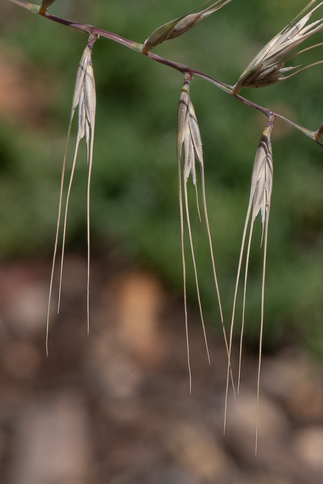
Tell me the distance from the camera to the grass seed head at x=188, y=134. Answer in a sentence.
I'd estimate 62 millimeters.
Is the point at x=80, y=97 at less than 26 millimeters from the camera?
No
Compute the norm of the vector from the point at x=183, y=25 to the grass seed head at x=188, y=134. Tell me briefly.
Just about 10 millimeters.
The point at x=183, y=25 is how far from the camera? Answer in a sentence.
I'd estimate 59 millimeters.
